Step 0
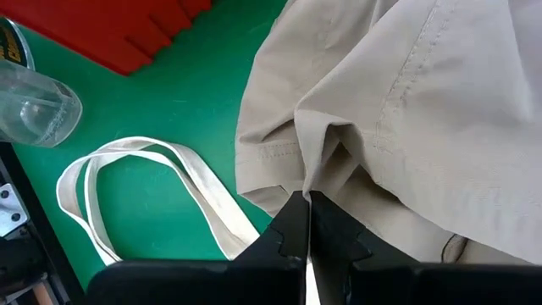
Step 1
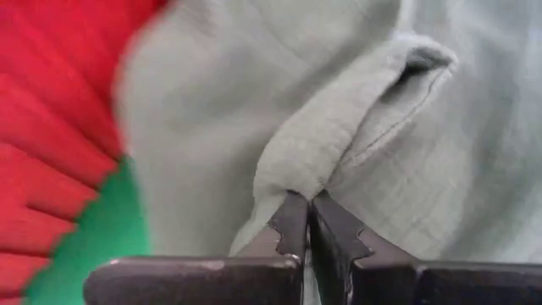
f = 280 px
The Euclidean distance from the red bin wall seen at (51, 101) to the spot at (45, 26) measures 4.9 cm.
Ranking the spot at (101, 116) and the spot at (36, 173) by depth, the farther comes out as the spot at (101, 116).
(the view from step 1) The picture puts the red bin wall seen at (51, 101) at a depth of 18.9 cm.
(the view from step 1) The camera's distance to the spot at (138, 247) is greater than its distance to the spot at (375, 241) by 17.0 cm.
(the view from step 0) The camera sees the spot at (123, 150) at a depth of 29.9 cm.
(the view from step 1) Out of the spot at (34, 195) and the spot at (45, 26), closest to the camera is the spot at (45, 26).
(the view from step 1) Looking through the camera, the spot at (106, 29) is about 20.6 cm away.
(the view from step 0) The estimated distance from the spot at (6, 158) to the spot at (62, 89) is 11.2 cm.
